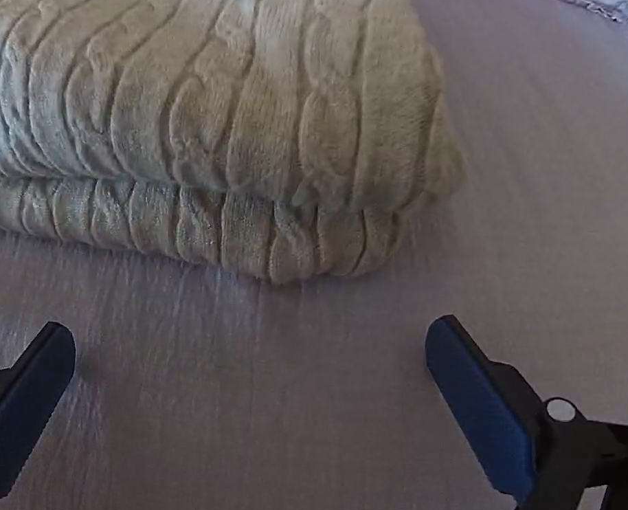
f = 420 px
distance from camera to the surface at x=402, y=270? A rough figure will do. Depth: 0.14 m.
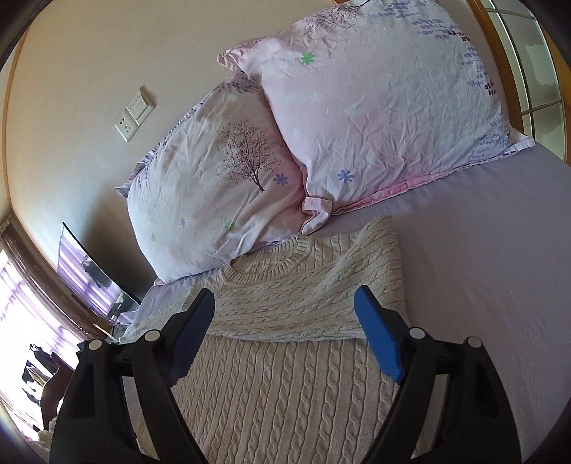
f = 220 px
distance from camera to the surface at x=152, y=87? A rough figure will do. Depth: 0.41 m.
